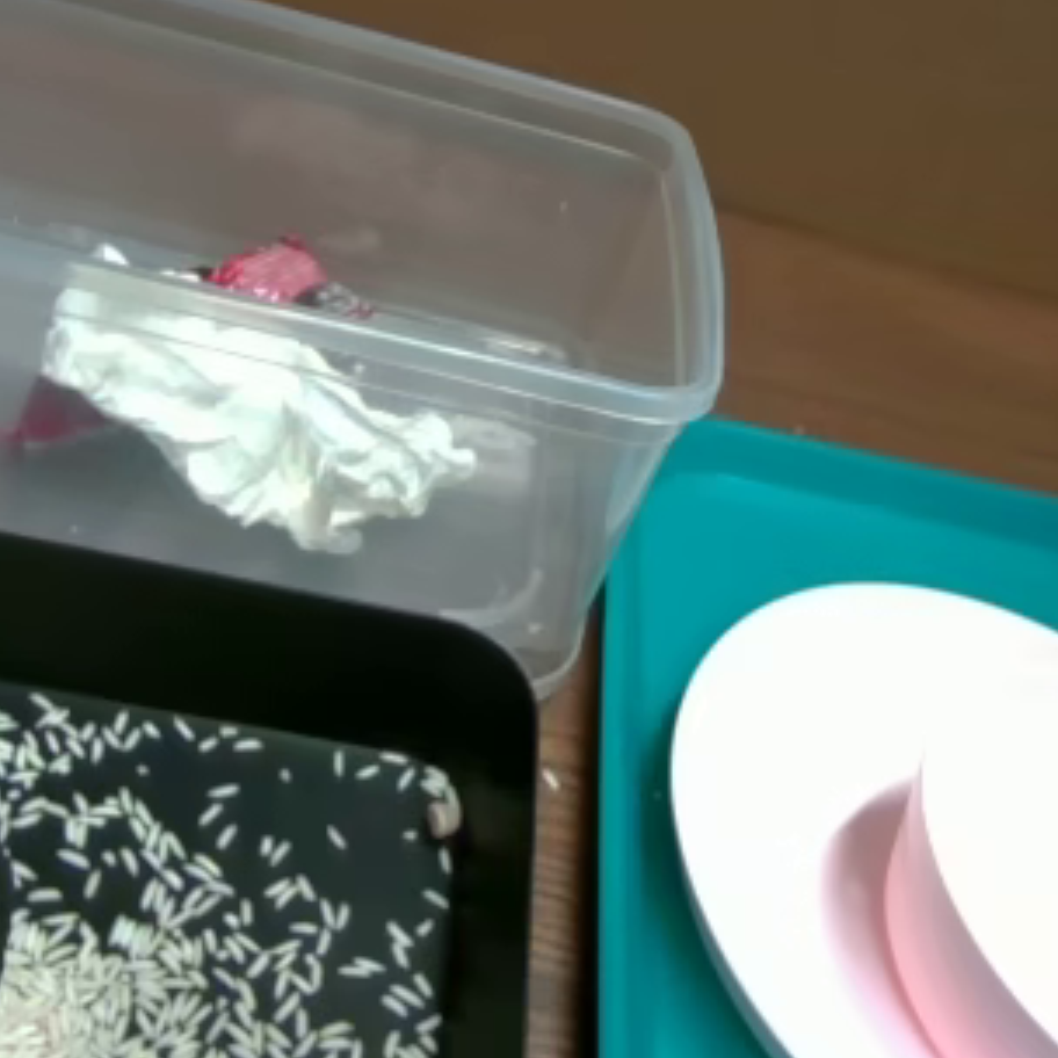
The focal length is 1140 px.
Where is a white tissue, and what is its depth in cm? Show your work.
Pixel: (290, 457)
Edge pixels: (57, 319), (423, 512)
Size in the image = √((423 − 57)² + (512 − 319)²) = 414 px
True size ≈ 9.3 cm
Distance from the camera = focal length × true size / size in the image = 1140 × 9.3 / 414 = 25.6 cm
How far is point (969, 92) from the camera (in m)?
0.56
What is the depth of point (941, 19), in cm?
54.4
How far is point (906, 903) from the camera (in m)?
0.25
